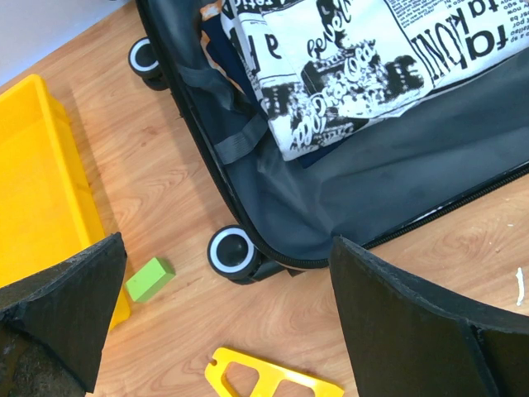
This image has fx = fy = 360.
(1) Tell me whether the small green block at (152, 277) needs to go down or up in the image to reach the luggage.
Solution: Up
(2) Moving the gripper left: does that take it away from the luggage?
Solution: Yep
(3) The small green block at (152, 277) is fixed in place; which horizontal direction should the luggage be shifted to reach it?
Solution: Left
